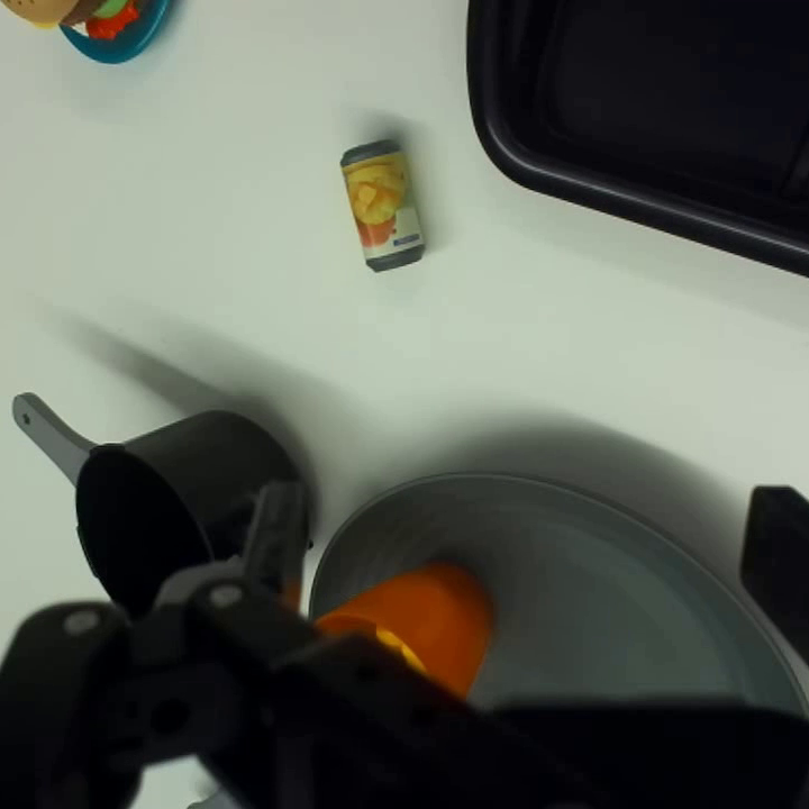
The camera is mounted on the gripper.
gripper aperture needed for the small can?
Answer:
About 1.1in.
Whats the length of the small can
Answer:
About 2.1in.
